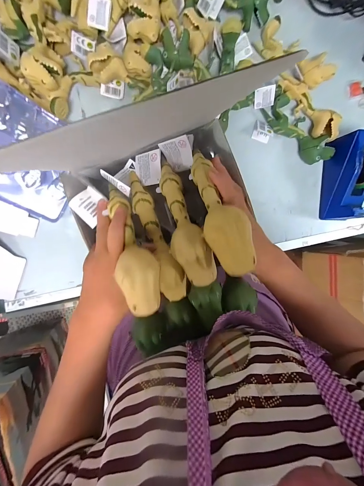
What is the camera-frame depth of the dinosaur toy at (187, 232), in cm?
28.4
